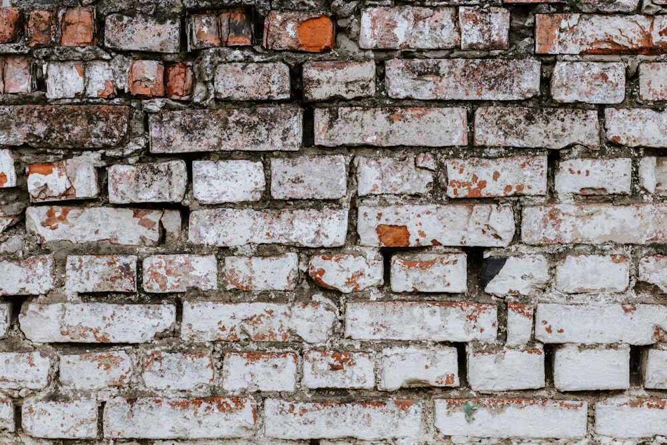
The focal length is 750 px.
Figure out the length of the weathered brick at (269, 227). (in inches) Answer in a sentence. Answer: In real life, the weathered brick at (269, 227) is about 9.8 in long.
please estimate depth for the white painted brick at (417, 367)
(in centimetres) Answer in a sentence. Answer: The distance between the lens and the white painted brick at (417, 367) is 119.0 cm.
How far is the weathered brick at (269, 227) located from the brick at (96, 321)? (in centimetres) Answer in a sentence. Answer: Measured in 3D, the distance from the weathered brick at (269, 227) to the brick at (96, 321) is 31.8 cm.
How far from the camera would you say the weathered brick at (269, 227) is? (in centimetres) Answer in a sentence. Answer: Along the camera's viewing axis, the weathered brick at (269, 227) is 118.8 cm out.
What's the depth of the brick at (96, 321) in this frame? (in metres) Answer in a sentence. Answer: Measured from the camera, the brick at (96, 321) is 1.202 m away.
